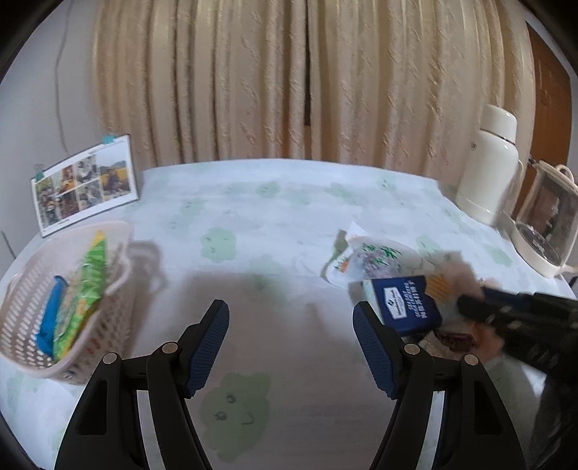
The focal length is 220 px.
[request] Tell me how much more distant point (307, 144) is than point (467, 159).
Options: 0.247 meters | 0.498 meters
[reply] 0.498 meters
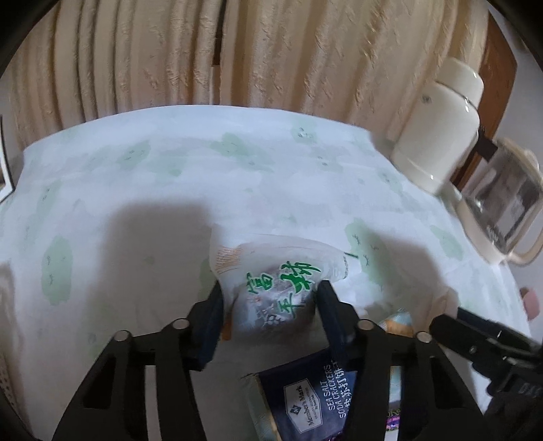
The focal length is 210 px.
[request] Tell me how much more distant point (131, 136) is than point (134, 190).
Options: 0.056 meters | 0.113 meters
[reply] 0.056 meters
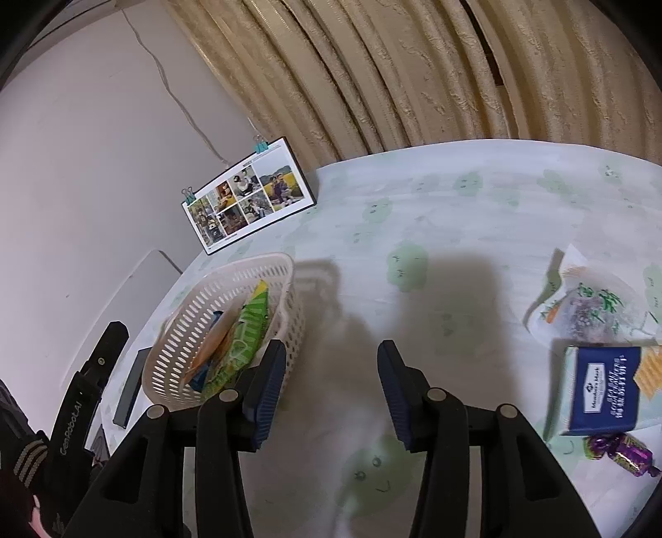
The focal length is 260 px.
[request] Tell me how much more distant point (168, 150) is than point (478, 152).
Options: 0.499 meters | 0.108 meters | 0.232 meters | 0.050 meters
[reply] 0.499 meters
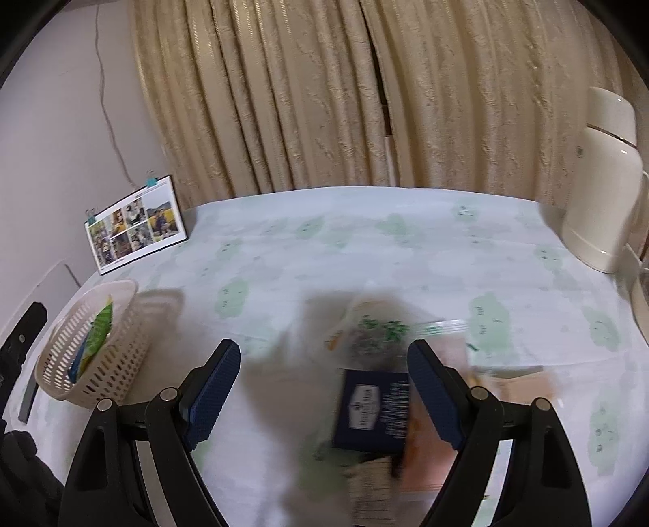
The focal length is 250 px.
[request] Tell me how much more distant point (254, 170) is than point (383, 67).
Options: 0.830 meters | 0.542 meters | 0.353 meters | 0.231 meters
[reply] 0.353 meters
